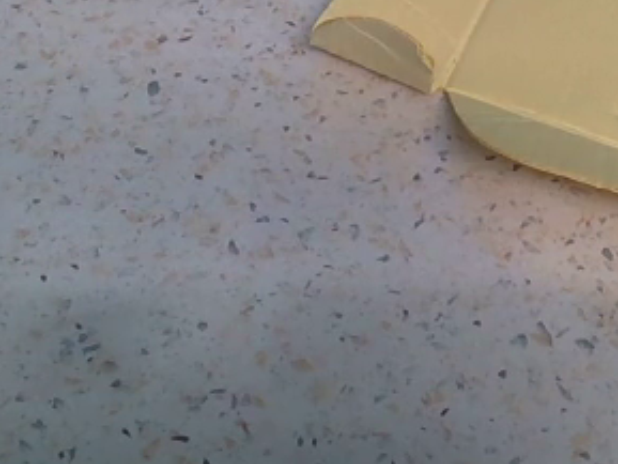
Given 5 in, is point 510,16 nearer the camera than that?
No.
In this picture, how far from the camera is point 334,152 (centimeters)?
Its depth is about 21.7 cm.
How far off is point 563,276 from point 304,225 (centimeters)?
6.3 cm
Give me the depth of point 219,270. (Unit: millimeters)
That's 196 mm.
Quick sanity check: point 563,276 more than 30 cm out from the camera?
No.
